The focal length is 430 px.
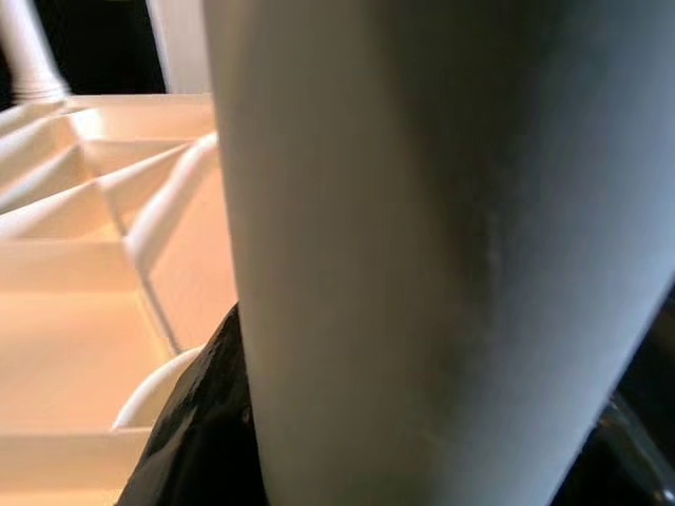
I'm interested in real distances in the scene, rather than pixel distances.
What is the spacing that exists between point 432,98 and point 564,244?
2.2 centimetres

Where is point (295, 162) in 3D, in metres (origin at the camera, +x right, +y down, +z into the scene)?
(-0.005, -0.009, 0.047)

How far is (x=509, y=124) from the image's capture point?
41 mm

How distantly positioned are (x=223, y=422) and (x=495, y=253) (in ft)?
0.140

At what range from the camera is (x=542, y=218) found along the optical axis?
45mm

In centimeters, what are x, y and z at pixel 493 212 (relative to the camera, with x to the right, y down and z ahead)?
(1.6, -0.4, 4.5)

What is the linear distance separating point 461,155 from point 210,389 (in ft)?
0.157

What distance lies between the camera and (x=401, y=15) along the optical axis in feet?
0.128

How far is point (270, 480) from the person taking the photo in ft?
0.201

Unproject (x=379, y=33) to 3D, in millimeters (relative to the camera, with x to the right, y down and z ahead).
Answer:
(4, -20, 40)

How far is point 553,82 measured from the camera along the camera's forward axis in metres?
0.040

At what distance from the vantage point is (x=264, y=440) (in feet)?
0.198

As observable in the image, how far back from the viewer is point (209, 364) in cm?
6.7

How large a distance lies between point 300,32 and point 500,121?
2.2cm

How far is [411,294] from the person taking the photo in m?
0.050

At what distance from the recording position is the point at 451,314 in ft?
0.163

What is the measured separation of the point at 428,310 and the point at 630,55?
0.105 ft

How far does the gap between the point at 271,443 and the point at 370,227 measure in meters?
0.034
